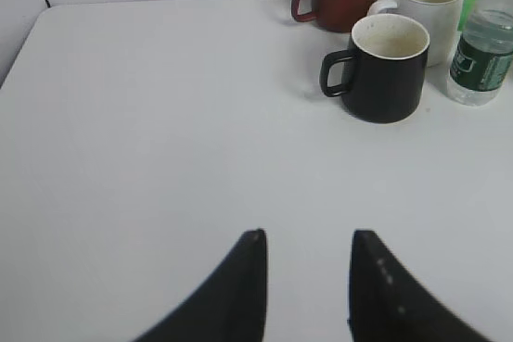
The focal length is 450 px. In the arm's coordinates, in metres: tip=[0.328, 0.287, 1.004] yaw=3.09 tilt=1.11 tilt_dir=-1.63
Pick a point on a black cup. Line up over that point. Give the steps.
Black cup: pixel (382, 69)
Going straight down, the gripper lands: below the picture
Gap right in the picture ≈ 0.083 m
Gap up in the picture ≈ 0.305 m
Picture right, in the arm's axes = (cos(yaw), sin(yaw)) = (cos(3.09), sin(3.09)) = (-0.999, 0.052)
Picture up, in the arm's axes = (-sin(yaw), cos(yaw)) = (-0.052, -0.999)
Move = gap right · picture right + gap up · picture up = 0.083 · (-0.999, 0.052) + 0.305 · (-0.052, -0.999) = (-0.099, -0.300) m
Target = tip + move = (0.328, 0.287) + (-0.099, -0.300) = (0.229, -0.013) m
Distance to move = √((-0.099)² + (-0.300)²) = 0.316 m
Lined up already (within 0.02 m)? 0.316 ≥ 0.02, so no
